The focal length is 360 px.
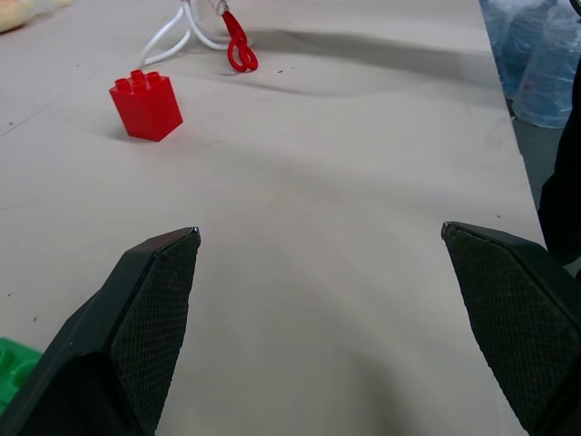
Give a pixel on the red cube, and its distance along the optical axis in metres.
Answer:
(146, 104), 0.245 metres

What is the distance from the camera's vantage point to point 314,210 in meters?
0.197

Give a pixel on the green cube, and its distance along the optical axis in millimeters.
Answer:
(14,368), 108 millimeters

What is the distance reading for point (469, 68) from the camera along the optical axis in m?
0.317

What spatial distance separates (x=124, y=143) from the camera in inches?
10.55

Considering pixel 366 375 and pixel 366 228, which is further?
pixel 366 228

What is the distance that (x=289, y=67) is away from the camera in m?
0.338

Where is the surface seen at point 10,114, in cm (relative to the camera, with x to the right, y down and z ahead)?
(-25.0, -9.1, 31.4)

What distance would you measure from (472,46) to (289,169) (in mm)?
263

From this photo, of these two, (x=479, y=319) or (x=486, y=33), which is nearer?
(x=479, y=319)

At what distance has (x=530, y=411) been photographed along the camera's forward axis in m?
0.065

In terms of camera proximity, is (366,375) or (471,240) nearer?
(471,240)

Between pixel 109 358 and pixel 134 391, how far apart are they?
0.010 meters

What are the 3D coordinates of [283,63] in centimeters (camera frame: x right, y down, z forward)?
(-0.7, -15.0, 34.8)

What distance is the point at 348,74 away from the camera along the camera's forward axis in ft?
1.050

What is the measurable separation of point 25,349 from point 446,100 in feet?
0.982

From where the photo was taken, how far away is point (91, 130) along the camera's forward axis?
0.285 metres

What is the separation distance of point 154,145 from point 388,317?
204mm

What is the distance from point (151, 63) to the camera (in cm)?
36.2
